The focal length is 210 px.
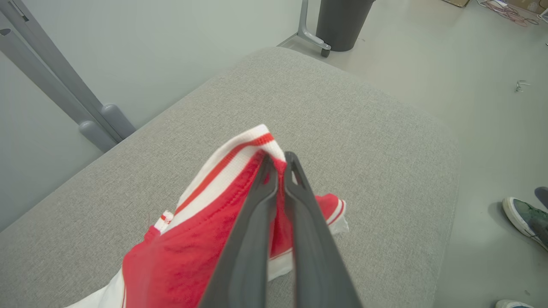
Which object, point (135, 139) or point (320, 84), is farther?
point (320, 84)

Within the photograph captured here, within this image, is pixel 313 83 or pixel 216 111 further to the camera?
pixel 313 83

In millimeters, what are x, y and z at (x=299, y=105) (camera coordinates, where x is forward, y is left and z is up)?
(404, -49, 82)

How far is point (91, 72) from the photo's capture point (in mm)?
474

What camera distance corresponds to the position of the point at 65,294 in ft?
0.686

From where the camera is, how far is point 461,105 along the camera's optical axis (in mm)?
999

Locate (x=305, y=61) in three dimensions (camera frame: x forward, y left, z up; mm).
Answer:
(512, -77, 212)

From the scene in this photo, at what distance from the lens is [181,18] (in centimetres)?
58.3

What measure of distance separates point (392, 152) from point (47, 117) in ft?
2.349

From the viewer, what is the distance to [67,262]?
22.8cm

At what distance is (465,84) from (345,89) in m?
1.104

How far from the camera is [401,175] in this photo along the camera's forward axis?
336 mm

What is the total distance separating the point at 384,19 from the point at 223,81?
4.924 feet

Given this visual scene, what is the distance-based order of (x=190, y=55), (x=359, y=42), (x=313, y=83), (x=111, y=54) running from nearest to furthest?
(x=313, y=83)
(x=111, y=54)
(x=190, y=55)
(x=359, y=42)

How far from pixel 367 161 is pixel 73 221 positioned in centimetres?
42.6

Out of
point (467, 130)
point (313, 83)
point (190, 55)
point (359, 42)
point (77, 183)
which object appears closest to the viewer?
point (77, 183)

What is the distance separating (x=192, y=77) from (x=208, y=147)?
1.655ft

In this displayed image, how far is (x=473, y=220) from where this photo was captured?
69.4 centimetres

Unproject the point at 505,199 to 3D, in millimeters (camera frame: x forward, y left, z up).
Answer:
(709, -838, -189)

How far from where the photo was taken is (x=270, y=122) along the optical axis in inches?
14.57

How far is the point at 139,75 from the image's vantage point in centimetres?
57.1

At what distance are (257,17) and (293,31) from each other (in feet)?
1.215
